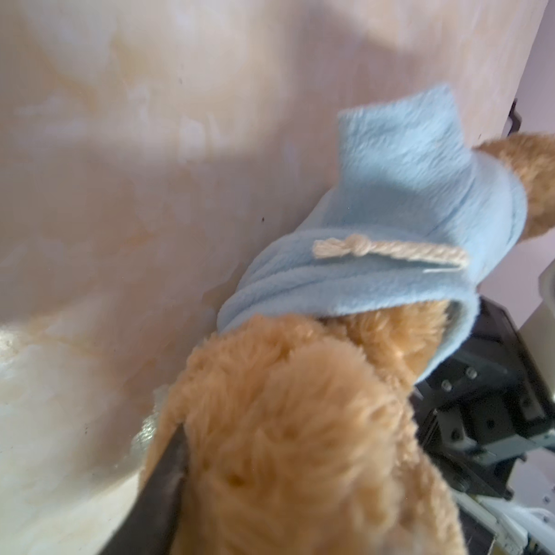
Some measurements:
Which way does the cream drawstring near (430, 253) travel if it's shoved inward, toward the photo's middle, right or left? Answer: Left.
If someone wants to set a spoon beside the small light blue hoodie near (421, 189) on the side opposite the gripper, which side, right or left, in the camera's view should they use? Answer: Right.
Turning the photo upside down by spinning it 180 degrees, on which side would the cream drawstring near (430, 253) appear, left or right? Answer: Left.
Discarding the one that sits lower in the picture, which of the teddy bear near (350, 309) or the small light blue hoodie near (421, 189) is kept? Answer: The small light blue hoodie.
